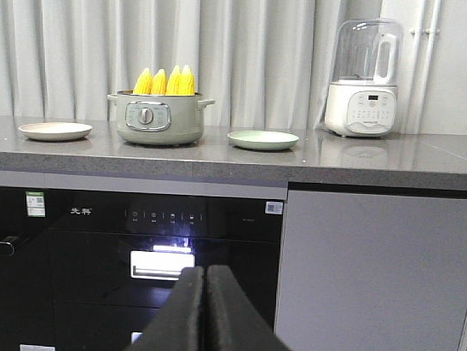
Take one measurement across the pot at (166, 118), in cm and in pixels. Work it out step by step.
True size ≈ 23.4 cm
Endpoints: (116, 116), (203, 120)
Size in the image = √((203 − 116)² + (120 − 116)²) = 87 px
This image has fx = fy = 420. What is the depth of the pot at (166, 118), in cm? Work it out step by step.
Distance = focal length × true size ÷ size in the image = 420 × 23.4 ÷ 87 = 113.0 cm
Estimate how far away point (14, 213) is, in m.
1.074
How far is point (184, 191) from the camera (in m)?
1.022
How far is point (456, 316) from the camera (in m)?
1.058
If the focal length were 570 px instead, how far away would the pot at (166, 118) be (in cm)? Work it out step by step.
Distance = focal length × true size ÷ size in the image = 570 × 23.4 ÷ 87 = 153.3 cm
